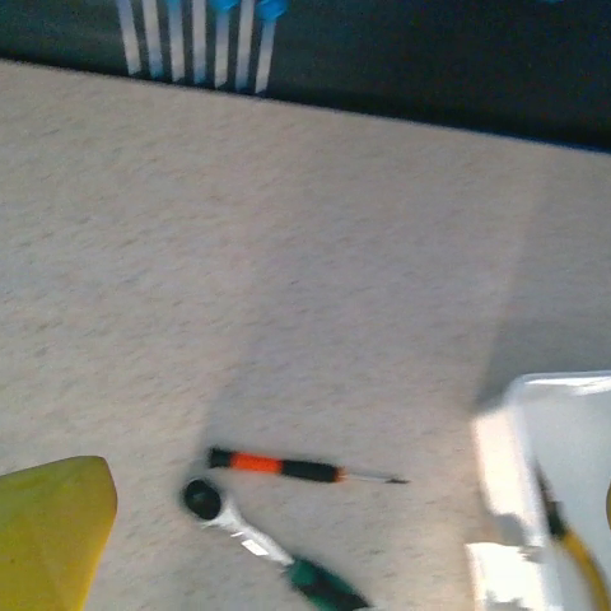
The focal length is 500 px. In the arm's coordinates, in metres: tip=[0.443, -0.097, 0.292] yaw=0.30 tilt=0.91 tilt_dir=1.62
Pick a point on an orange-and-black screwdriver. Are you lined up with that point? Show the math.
Orange-and-black screwdriver: pixel (303, 470)
Where the gripper would land if it went straight down: (239, 504)
Error right in the image ≈ 0.042 m
Error up in the image ≈ 0.023 m
Image right, in the arm's axes = (cos(yaw), sin(yaw)) = (cos(0.30), sin(0.30)) = (0.955, 0.296)
Image up, in the arm's axes = (-sin(yaw), cos(yaw)) = (-0.296, 0.955)
Move = error right · image right + error up · image up = 0.042 · (0.955, 0.296) + 0.023 · (-0.296, 0.955) = (0.033, 0.034) m
New position = tip + move = (0.443, -0.097) + (0.033, 0.034) = (0.476, -0.063) m
Distance to move = √(0.033² + 0.034²) = 0.047 m
Lined up (within 0.02 m)? 0.047 ≥ 0.02, so no
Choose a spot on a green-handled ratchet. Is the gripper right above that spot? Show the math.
Green-handled ratchet: pixel (206, 502)
Where the gripper would land if it went straight down: (239, 504)
Error right in the image ≈ -0.022 m
Error up in the image ≈ 0.000 m
Image right, in the arm's axes = (cos(yaw), sin(yaw)) = (cos(0.30), sin(0.30)) = (0.955, 0.296)
Image up, in the arm's axes = (-sin(yaw), cos(yaw)) = (-0.296, 0.955)
Move = error right · image right + error up · image up = -0.022 · (0.955, 0.296) + 0.000 · (-0.296, 0.955) = (-0.021, -0.007) m
New position = tip + move = (0.443, -0.097) + (-0.021, -0.007) = (0.422, -0.104) m
Distance to move = √((-0.021)² + (-0.007)²) = 0.022 m
Lined up (within 0.02 m)? 0.022 ≥ 0.02, so no
